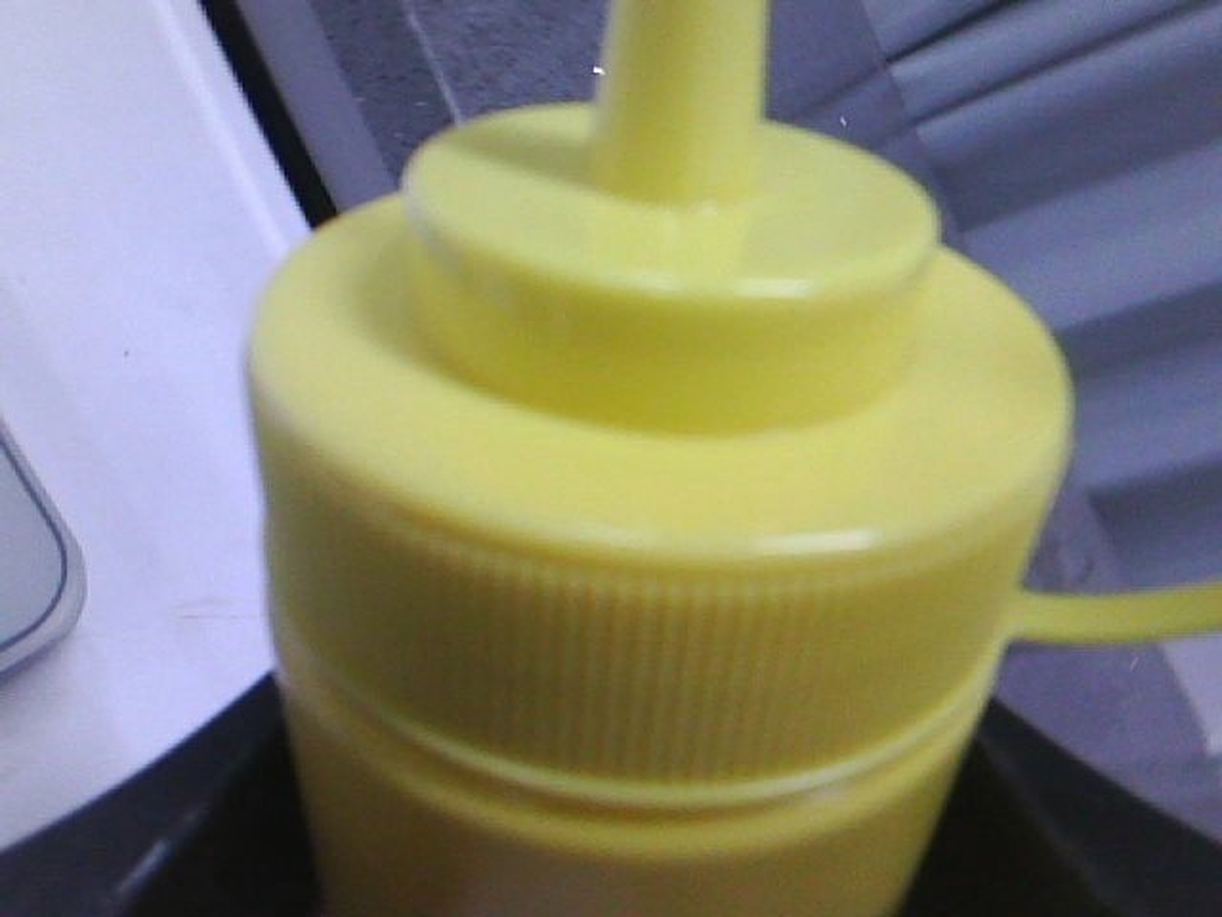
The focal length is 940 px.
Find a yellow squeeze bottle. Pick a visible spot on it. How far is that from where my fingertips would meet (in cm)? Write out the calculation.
Where the fingertips would meet: at (629, 694), depth ≈ 11.7 cm
Yellow squeeze bottle: at (663, 459), depth ≈ 5.6 cm
Forward = object depth − fingertip depth = 5.6 − 11.7 = -6.1 cm
Right of the fingertips ≈ 0.0 cm
Down from the fingertips ≈ -3.1 cm
Total distance = √(forward² + right² + down²) = √((-6.1)² + 0.0² + (-3.1)²) = 6.8 cm
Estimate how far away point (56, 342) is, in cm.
29.2
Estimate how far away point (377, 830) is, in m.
0.068
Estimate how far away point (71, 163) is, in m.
0.314
